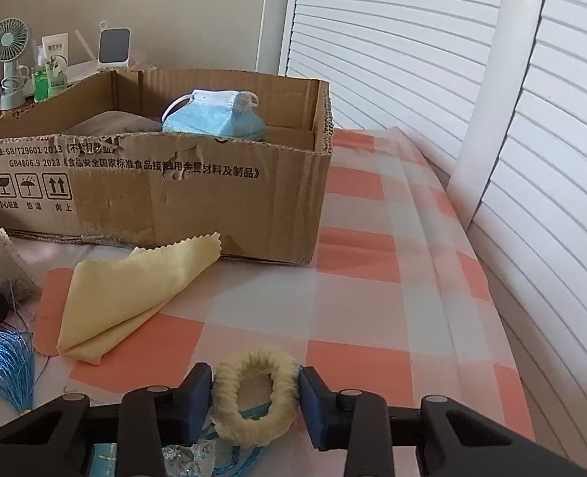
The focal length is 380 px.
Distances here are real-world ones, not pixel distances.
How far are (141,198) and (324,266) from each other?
0.397 feet

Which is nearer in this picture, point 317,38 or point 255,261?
point 255,261

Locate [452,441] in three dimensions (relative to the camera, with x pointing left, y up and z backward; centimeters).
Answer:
(-3.3, -4.0, -6.6)

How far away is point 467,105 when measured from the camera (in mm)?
410

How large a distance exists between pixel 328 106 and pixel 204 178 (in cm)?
13.8

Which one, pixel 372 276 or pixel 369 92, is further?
pixel 369 92

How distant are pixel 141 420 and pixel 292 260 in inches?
6.66

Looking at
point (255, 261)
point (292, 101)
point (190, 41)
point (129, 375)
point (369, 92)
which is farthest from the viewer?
point (190, 41)

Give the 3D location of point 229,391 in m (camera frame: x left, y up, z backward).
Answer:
(0.023, -0.054, -0.129)

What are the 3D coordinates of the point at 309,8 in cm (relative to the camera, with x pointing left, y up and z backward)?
(-5.0, 54.1, -79.4)

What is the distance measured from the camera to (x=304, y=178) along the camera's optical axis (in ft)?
0.67

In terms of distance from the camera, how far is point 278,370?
13.9 centimetres

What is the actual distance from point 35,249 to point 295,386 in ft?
0.68

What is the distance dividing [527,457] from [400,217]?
0.27 metres

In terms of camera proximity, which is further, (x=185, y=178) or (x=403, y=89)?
(x=403, y=89)

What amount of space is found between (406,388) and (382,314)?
0.05 metres

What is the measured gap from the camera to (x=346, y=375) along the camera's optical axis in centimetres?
18.1

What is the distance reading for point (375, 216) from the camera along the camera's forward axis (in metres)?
0.31

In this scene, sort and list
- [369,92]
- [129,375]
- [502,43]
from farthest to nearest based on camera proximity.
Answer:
[369,92], [502,43], [129,375]

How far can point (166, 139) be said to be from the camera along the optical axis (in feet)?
0.63

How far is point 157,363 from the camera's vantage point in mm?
173

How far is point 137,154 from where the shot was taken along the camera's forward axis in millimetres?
198

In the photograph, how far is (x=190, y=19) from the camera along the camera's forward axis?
34.47 inches
